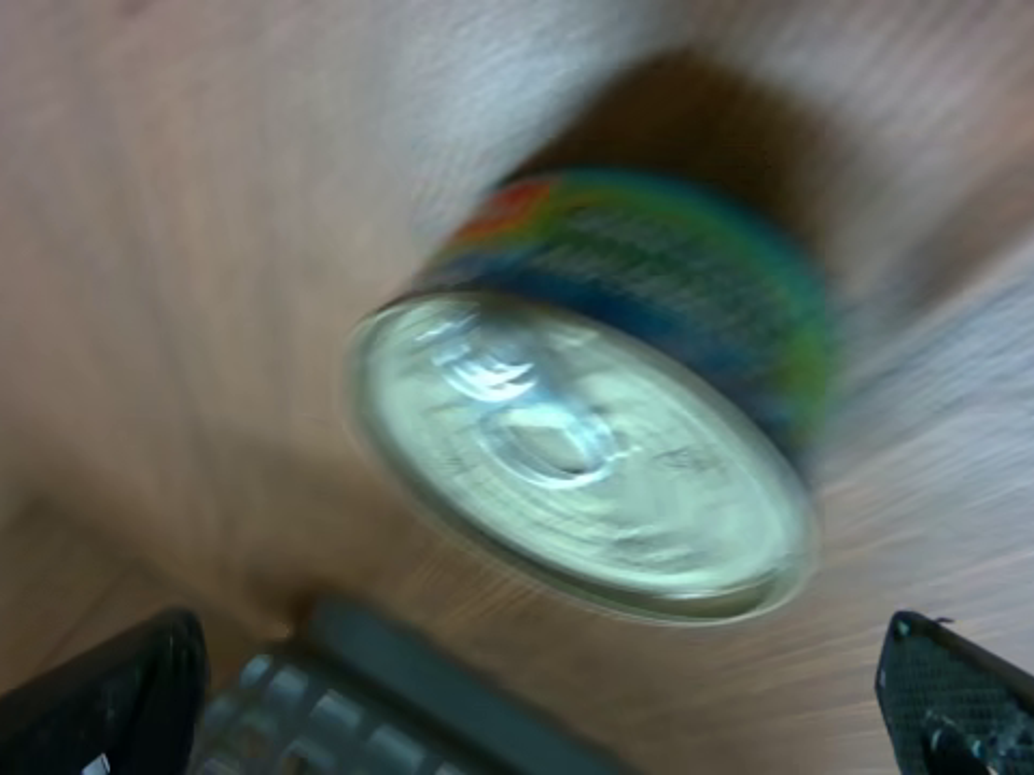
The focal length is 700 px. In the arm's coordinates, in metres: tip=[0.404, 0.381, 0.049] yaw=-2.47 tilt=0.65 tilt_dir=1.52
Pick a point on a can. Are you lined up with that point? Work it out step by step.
Can: pixel (593, 466)
Where the gripper would land if lowered vertically: (609, 507)
Offset right in the image ≈ -0.004 m
Offset up in the image ≈ 0.010 m
Image right, in the arm's axes = (cos(yaw), sin(yaw)) = (cos(-2.47), sin(-2.47)) = (-0.783, -0.622)
Image up, in the arm's axes = (-sin(yaw), cos(yaw)) = (0.622, -0.783)
Move = offset right × image right + offset up × image up = -0.004 × (-0.783, -0.622) + 0.010 × (0.622, -0.783) = (0.009, -0.005) m
Target = tip + move = (0.404, 0.381) + (0.009, -0.005) = (0.413, 0.376) m
Length of the move = √(0.009² + (-0.005)²) = 0.010 m
Lined up (within 0.02 m)? 0.010 < 0.02, so yes
